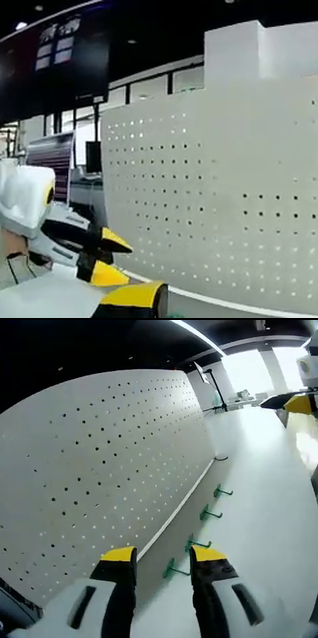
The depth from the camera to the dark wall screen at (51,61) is 29.9 inches.
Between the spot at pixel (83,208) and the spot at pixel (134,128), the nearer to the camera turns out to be the spot at pixel (134,128).
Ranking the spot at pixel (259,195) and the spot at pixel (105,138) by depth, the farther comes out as the spot at pixel (105,138).
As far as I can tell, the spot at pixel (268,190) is 13.1 inches from the camera.
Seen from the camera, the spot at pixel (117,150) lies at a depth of 21.6 inches.
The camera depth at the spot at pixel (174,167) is 17.4 inches.
